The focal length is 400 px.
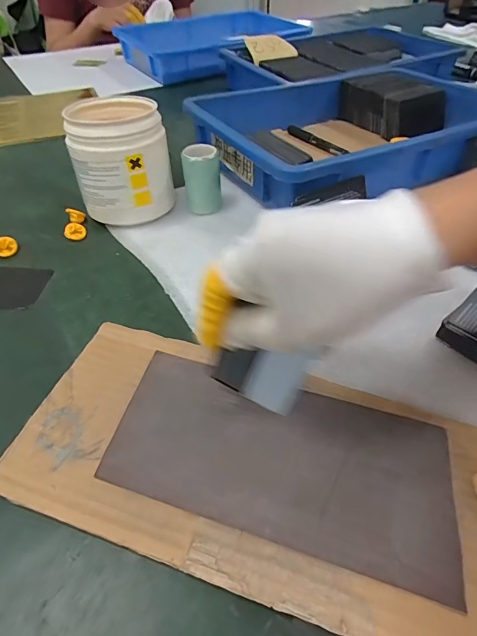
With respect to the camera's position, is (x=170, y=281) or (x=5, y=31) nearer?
(x=170, y=281)

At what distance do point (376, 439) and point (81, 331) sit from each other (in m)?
0.233

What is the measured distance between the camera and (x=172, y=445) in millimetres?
241

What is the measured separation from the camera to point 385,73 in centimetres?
59.8

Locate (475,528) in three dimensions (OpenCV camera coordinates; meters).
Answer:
(0.125, 0.111, 0.209)

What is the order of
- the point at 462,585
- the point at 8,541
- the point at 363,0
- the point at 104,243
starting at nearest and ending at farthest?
the point at 462,585 → the point at 8,541 → the point at 104,243 → the point at 363,0

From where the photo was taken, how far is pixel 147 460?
235 mm

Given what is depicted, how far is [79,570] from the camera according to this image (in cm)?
20.3

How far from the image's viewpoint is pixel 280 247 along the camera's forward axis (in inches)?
7.08

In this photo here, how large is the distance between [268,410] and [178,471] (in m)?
0.068

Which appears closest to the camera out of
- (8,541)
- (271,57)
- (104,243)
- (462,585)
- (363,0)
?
(462,585)

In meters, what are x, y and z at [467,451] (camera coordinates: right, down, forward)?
(0.138, 0.080, 0.239)

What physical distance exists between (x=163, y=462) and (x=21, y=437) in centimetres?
9.2

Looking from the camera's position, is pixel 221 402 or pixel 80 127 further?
pixel 80 127

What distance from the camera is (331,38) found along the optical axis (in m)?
0.773

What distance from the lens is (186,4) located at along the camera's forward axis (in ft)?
3.892

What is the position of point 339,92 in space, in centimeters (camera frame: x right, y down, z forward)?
(14.5, -32.4, 57.0)

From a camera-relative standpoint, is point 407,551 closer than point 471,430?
Yes

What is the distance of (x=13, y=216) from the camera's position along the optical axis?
42.9cm

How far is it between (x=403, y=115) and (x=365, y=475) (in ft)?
1.517

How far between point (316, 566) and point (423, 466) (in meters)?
0.084

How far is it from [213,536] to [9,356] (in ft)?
0.651

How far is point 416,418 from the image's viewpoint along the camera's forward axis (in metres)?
0.255
